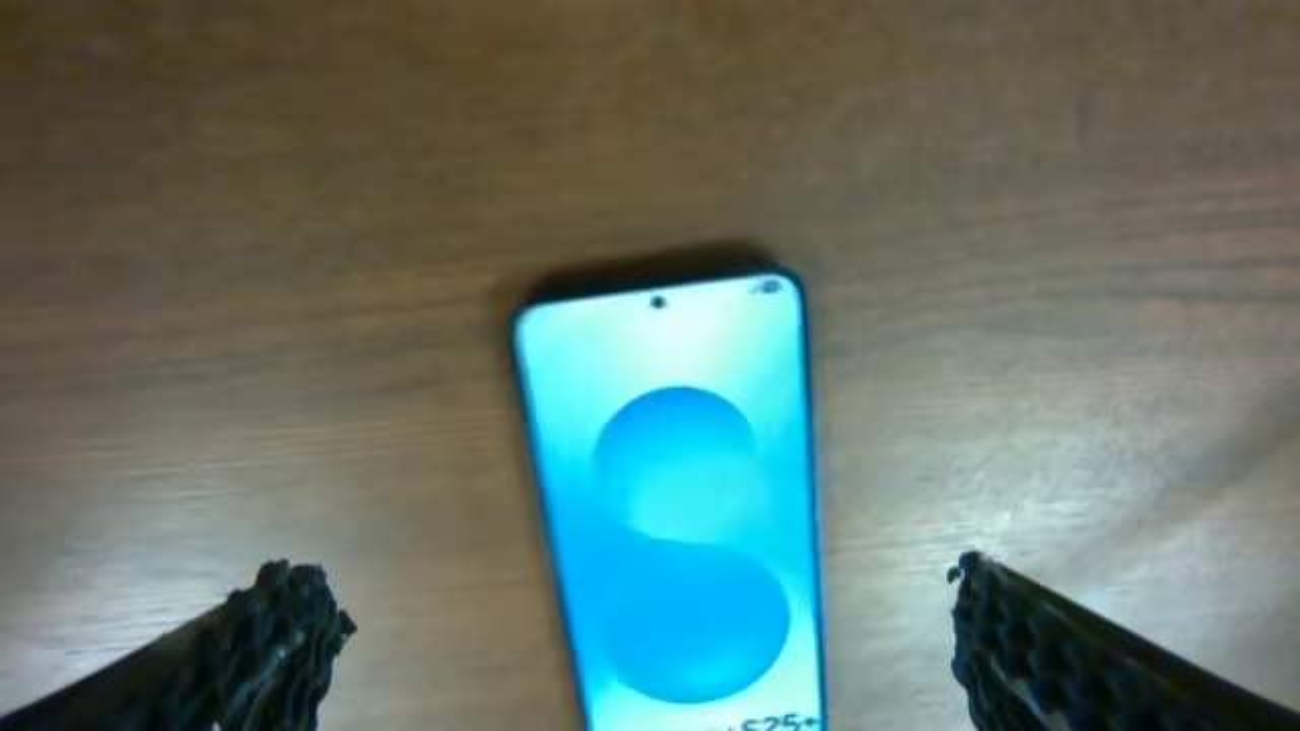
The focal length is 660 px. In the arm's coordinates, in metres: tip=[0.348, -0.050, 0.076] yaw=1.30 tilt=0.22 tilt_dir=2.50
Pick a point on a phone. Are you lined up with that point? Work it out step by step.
Phone: at (665, 364)
Spot straight below the gripper: (623, 416)
Gap right in the image ≈ 0.011 m
Gap up in the image ≈ 0.014 m
Image right, in the arm's axes = (cos(yaw), sin(yaw)) = (cos(1.30), sin(1.30)) = (0.267, 0.964)
Image up, in the arm's axes = (-sin(yaw), cos(yaw)) = (-0.964, 0.267)
Move = gap right × image right + gap up × image up = 0.011 × (0.267, 0.964) + 0.014 × (-0.964, 0.267) = (-0.011, 0.014) m
Target = tip + move = (0.348, -0.050) + (-0.011, 0.014) = (0.337, -0.036) m
Length of the move = √((-0.011)² + 0.014²) = 0.018 m
Lined up (within 0.02 m)? 0.018 < 0.02, so yes
